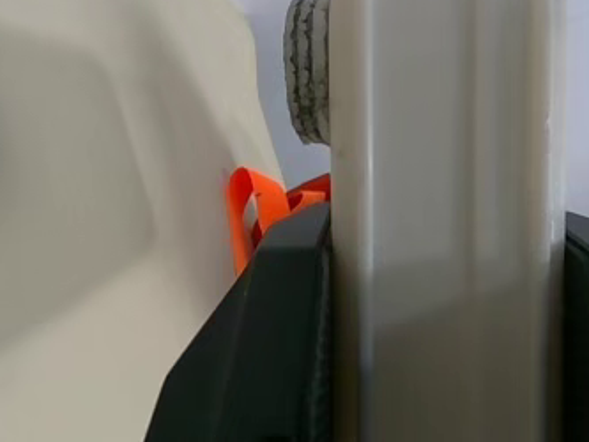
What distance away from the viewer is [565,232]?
0.076m

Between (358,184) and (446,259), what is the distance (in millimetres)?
13

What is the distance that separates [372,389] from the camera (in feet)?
0.251

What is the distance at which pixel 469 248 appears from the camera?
0.244 feet

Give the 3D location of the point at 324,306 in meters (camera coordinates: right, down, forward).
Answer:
(0.003, 0.009, 0.072)

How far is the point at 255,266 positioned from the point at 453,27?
0.034 m

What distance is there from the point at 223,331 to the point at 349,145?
2.4cm

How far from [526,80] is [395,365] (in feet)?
0.113

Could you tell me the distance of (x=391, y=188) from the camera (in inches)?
2.98

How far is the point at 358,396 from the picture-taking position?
0.077 meters

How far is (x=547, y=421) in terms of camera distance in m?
0.075

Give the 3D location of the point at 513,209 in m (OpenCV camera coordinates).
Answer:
(0.024, -0.001, 0.074)

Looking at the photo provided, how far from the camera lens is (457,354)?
0.245ft

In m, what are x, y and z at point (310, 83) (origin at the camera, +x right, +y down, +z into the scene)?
(0.002, -0.017, 0.085)

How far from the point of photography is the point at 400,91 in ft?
0.250

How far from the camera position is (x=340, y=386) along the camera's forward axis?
7.8 cm
